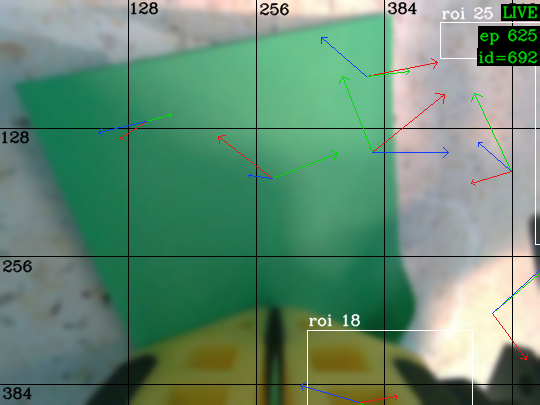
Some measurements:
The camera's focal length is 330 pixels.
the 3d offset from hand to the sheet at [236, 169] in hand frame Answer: Left 1 cm, up 4 cm, forward 0 cm
